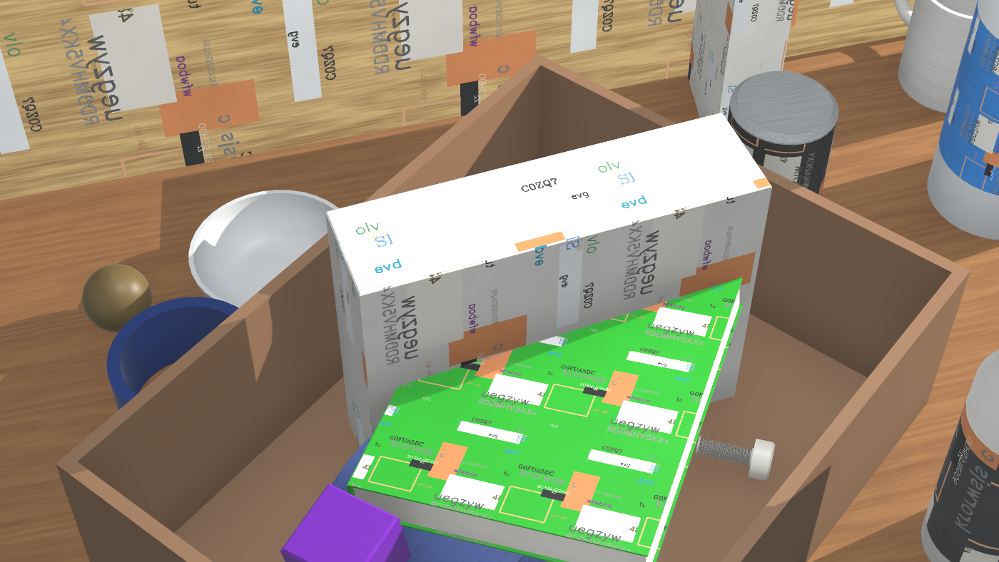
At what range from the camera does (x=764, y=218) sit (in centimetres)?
86.2

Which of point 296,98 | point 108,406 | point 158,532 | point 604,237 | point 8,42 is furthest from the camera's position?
point 296,98

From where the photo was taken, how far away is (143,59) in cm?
133.7

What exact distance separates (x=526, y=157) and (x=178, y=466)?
31.6 cm

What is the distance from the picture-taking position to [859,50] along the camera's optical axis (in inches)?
47.27

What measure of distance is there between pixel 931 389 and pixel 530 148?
0.296 metres

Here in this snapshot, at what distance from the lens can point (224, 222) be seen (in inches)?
41.26

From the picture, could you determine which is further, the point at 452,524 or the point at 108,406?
the point at 108,406

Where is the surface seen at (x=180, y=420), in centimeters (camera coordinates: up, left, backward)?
(-7.5, 17.1, -86.1)

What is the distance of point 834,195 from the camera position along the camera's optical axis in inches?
43.24

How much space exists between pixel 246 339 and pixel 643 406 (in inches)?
8.67

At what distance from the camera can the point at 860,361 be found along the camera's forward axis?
3.225 feet

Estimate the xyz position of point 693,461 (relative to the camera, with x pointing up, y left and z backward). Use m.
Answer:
(-0.107, -0.114, -0.946)

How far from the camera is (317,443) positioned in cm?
95.4

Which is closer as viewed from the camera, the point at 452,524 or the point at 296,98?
the point at 452,524

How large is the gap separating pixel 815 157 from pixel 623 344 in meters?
0.201

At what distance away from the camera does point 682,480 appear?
825 millimetres
